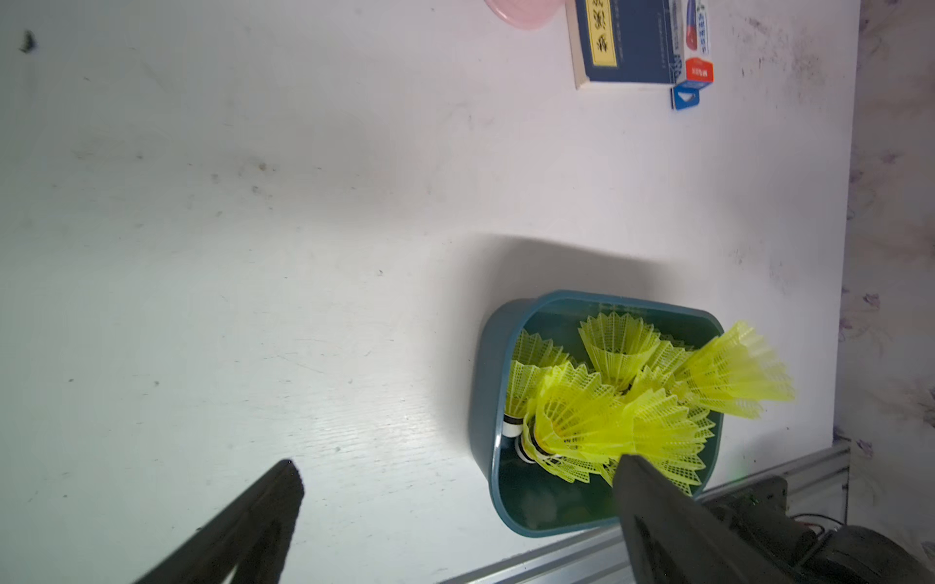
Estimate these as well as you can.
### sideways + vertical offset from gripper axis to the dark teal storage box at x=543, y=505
6.3 cm right / 16.6 cm down

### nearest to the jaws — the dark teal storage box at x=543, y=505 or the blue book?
the dark teal storage box

